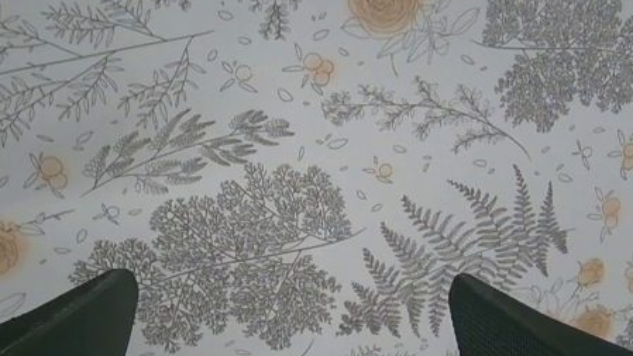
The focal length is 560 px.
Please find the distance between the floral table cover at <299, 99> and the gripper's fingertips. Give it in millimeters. approx. 163 millimeters
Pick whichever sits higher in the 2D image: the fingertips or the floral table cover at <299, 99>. the floral table cover at <299, 99>
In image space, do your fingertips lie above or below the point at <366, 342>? above
